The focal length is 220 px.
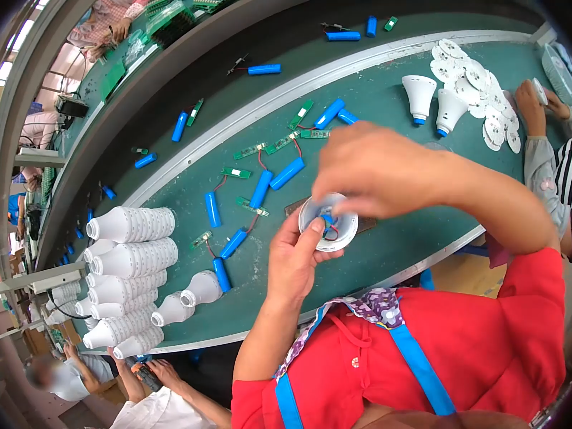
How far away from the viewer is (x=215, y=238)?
41.1 centimetres

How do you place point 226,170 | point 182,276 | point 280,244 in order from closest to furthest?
point 280,244
point 226,170
point 182,276

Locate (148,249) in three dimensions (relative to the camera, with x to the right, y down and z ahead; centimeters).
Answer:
(-25.7, 6.2, 35.0)

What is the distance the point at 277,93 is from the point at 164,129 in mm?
286

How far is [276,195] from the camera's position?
37.9 centimetres

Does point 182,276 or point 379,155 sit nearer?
point 379,155

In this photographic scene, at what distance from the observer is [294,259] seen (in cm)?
22.4

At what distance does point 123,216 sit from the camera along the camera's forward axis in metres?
0.292

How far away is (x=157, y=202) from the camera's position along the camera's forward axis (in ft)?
1.436

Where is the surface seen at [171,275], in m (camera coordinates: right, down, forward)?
(-0.262, 0.137, 0.442)

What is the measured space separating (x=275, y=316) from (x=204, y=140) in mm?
353

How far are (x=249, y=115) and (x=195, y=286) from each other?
0.332 metres

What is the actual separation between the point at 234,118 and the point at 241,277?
310 millimetres

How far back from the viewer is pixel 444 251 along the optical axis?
31.9cm

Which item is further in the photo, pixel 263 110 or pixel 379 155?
pixel 263 110

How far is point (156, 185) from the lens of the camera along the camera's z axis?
437mm

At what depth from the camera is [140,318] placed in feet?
1.288

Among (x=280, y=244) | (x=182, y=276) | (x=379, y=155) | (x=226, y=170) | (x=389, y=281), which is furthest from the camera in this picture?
(x=182, y=276)

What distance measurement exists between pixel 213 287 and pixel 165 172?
0.269 metres

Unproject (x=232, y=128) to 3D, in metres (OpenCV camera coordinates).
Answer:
(-0.103, -0.166, 0.392)

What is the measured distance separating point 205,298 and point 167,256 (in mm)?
122

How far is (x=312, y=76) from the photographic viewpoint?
13.94 inches

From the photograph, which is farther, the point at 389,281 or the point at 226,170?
the point at 226,170
